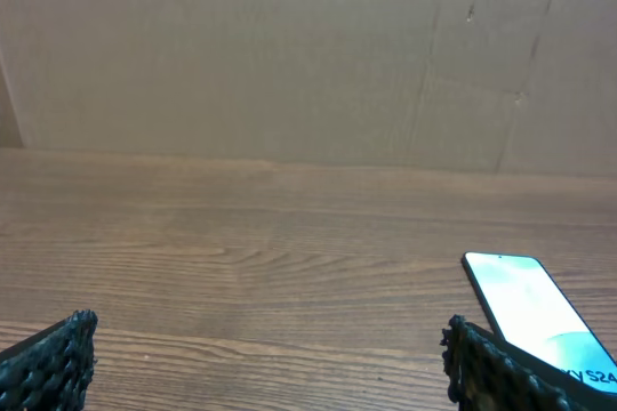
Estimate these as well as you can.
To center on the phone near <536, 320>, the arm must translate right.
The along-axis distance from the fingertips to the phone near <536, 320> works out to 167 mm.
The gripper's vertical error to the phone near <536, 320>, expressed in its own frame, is 151 mm down.
